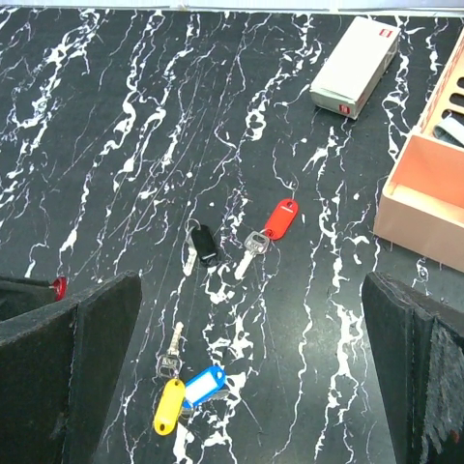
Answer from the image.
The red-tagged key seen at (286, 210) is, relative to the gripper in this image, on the right.
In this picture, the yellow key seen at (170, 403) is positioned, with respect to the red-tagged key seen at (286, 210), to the left.
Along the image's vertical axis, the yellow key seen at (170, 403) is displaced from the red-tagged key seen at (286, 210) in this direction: down.
